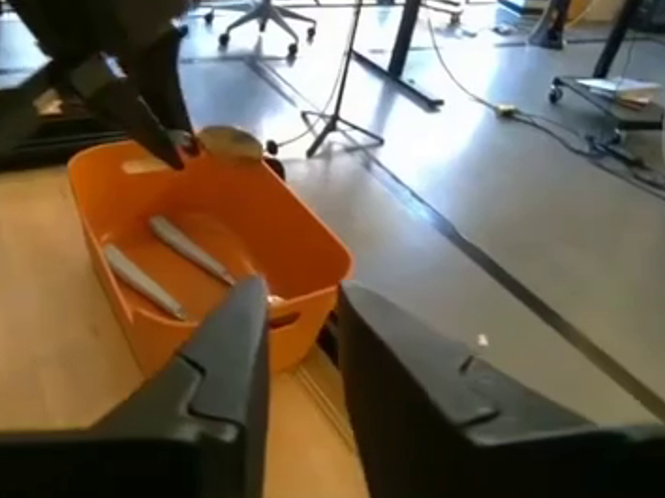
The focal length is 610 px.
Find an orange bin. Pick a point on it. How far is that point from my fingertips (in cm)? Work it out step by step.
Where the fingertips would meet: at (318, 301), depth: about 10.9 cm
Orange bin: at (224, 198), depth: about 51.3 cm
Ahead = object depth - fingertip depth = 51.3 - 10.9 = 40.4 cm
Right of the fingertips: about -3.9 cm
Down from the fingertips: about -1.8 cm
Straight-line distance = sqrt(ahead^2 + right^2 + down^2) = sqrt(40.4^2 + (-3.9)^2 + (-1.8)^2) = 40.6 cm
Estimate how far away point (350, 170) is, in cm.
242.8
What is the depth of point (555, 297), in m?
1.897
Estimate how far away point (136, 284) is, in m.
0.447
